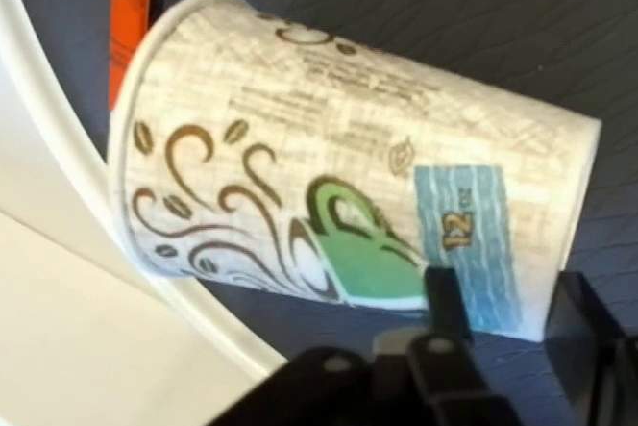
1. Let me know the depth of the patterned paper cup. In cm, please. A rough figure will do. Answer in JSON.
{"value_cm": 16}
2. Would the patterned paper cup go between two walls 10 centimeters apart? Answer in JSON.
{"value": true}
3. What would the patterned paper cup measure tip to tip? In cm, please. A rough figure will do. Answer in JSON.
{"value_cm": 11}
